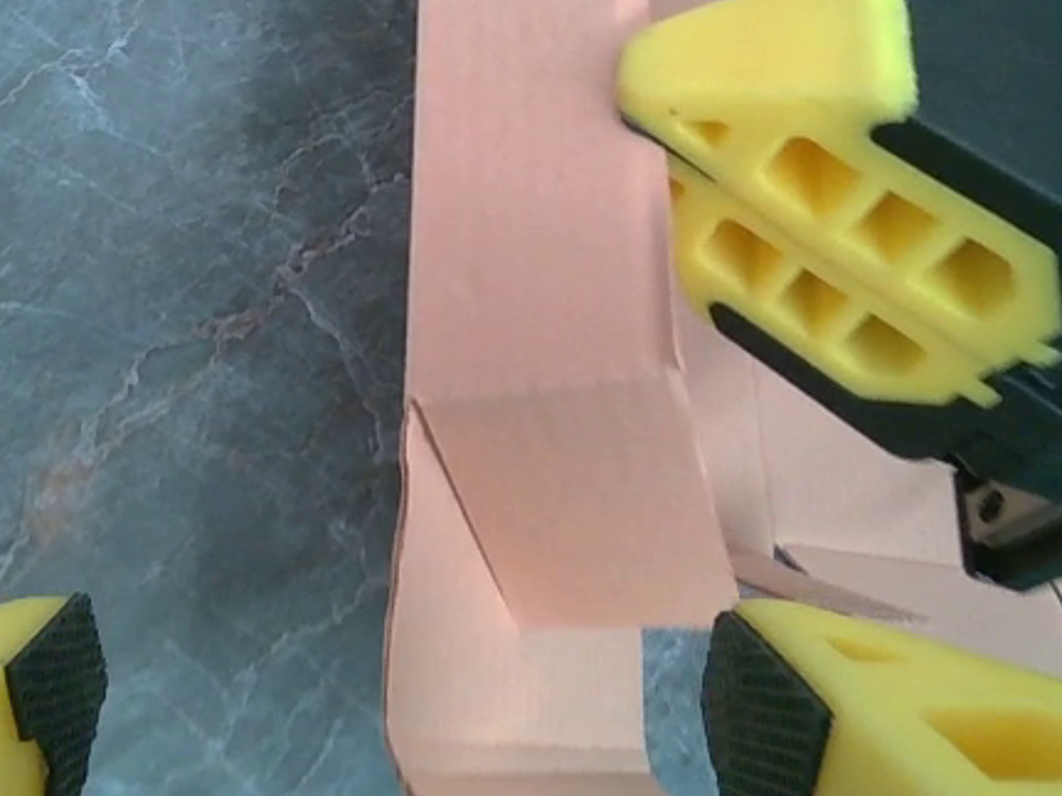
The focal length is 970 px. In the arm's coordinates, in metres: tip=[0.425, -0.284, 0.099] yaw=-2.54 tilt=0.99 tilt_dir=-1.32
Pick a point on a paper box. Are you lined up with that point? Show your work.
Paper box: pixel (533, 136)
Where the gripper would land if it went straight down: (179, 689)
Offset right in the image ~ 0.023 m
Offset up in the image ~ 0.069 m
Image right, in the arm's axes = (cos(yaw), sin(yaw)) = (cos(-2.54), sin(-2.54)) = (-0.824, -0.566)
Image up, in the arm's axes = (-sin(yaw), cos(yaw)) = (0.566, -0.824)
Move = offset right * image right + offset up * image up = 0.023 * (-0.824, -0.566) + 0.069 * (0.566, -0.824) = (0.020, -0.070) m
Goal = tip + move = (0.425, -0.284) + (0.020, -0.070) = (0.445, -0.354) m
Length of the move = sqrt(0.020**2 + (-0.070)**2) = 0.073 m
Lined up (within 0.02 m)? 0.073 >= 0.02, so no
